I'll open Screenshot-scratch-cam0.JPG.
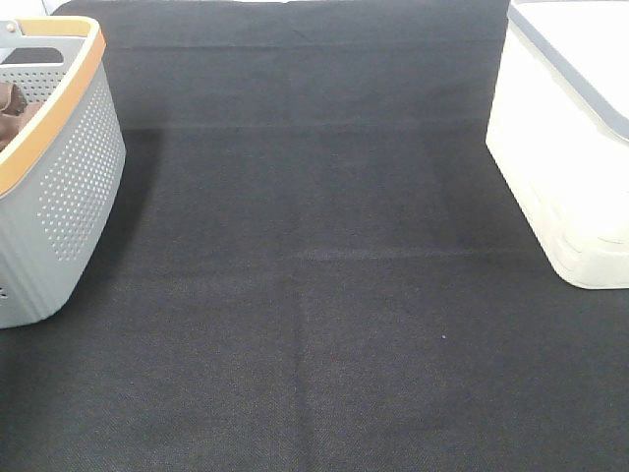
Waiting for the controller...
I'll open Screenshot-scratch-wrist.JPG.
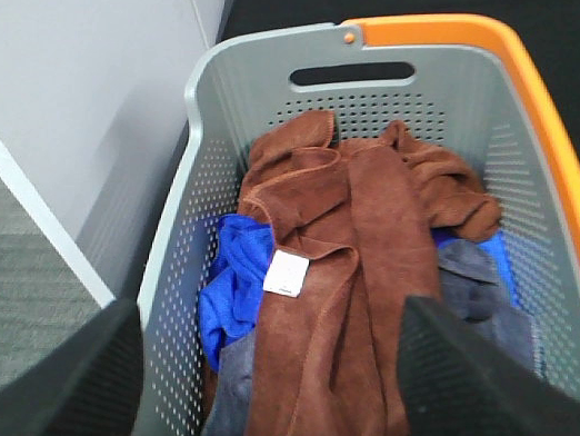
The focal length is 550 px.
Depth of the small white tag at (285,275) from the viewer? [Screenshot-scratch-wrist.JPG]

Approximately 40.7cm.

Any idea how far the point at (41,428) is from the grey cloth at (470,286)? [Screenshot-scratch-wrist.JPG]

Approximately 40.4cm.

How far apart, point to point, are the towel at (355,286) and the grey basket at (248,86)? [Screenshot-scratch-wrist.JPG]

Approximately 22.5cm.

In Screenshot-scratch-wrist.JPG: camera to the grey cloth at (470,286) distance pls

Approximately 43.7cm.

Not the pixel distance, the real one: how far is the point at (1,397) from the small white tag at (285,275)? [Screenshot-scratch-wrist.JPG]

Approximately 33.1cm.

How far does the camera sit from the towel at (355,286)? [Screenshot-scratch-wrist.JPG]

Approximately 40.4cm.

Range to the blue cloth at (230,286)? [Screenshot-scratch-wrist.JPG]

Approximately 45.2cm.

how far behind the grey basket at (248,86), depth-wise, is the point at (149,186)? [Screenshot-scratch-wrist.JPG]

Approximately 14.3cm.

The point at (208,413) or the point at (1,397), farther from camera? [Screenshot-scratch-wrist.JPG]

The point at (208,413).

